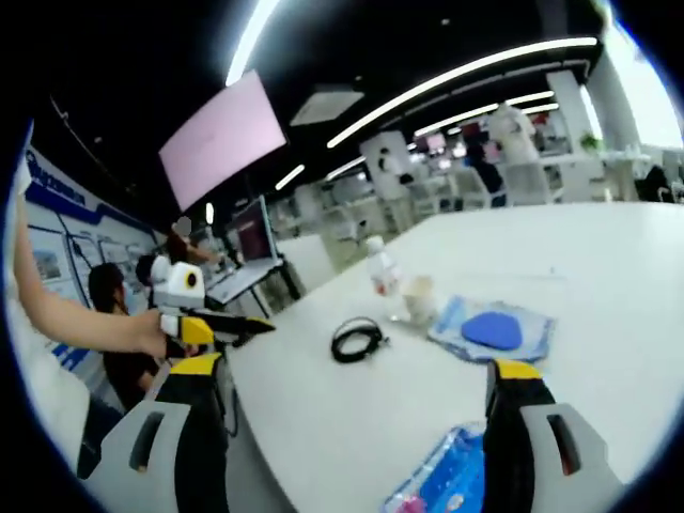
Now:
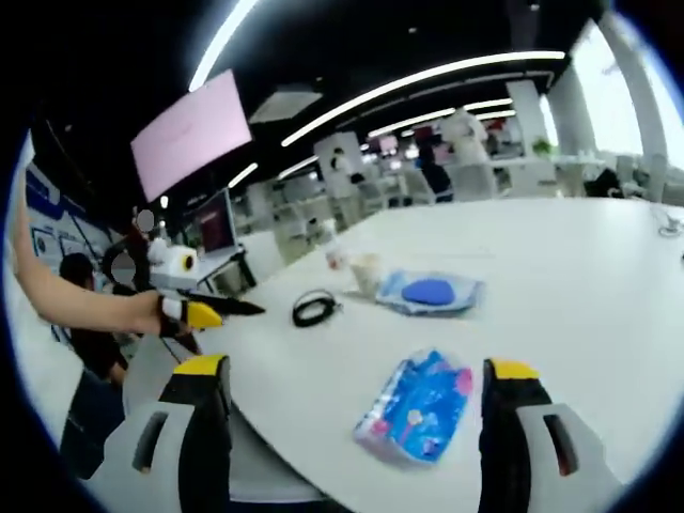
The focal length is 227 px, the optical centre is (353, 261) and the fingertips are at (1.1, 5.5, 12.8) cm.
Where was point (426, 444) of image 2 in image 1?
out of view
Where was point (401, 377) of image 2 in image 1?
[450, 448]
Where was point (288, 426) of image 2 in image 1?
[312, 485]
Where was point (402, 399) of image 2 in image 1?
[447, 477]
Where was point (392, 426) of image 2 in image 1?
[429, 508]
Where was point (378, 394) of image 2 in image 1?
[420, 465]
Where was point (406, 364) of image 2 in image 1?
[458, 433]
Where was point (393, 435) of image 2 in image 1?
out of view
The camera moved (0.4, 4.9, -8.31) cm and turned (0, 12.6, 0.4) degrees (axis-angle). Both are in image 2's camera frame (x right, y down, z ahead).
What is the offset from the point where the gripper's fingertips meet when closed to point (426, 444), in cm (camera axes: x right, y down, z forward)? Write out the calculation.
Match in image 1: out of view, so can't triangulate
Depth ~ 16.7 cm
Right of the camera ~ 7.5 cm
Down from the camera ~ 18.9 cm
Offset = (right, down, depth) - fingertips = (7.5, 18.9, 16.7) - (1.1, 5.5, 12.8) = (6.4, 13.4, 3.9) cm
Is that point where the fingertips would close? no
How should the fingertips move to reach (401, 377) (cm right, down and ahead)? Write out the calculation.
Match in image 1: (450, 448)
Lens distortion: too large to triangulate
Depth ~ 27.1 cm
Right of the camera ~ 6.4 cm
Down from the camera ~ 15.6 cm
Offset = (right, down, depth) - fingertips = (6.4, 15.6, 27.1) - (1.1, 5.5, 12.8) = (5.3, 10.1, 14.3) cm
Is that point where the fingertips would close? no
